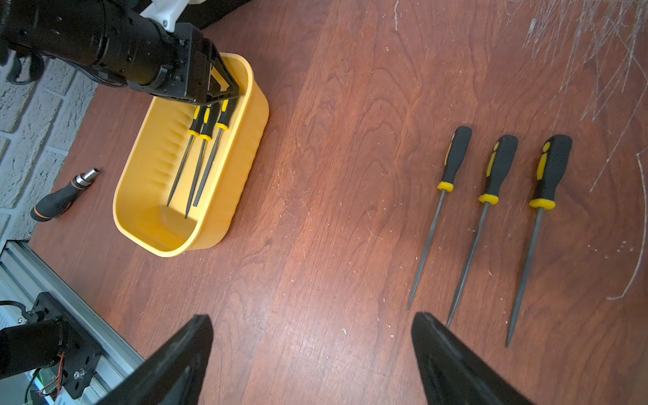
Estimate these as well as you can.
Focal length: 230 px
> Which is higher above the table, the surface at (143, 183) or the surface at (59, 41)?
the surface at (59, 41)
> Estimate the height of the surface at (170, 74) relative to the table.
0.115 m
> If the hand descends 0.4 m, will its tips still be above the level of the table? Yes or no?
no
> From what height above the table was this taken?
0.255 m
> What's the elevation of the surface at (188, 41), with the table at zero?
0.116 m
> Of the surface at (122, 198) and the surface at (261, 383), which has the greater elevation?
the surface at (122, 198)
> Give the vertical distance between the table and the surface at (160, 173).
0.020 m
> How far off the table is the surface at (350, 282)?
0.000 m
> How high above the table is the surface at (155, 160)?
0.033 m
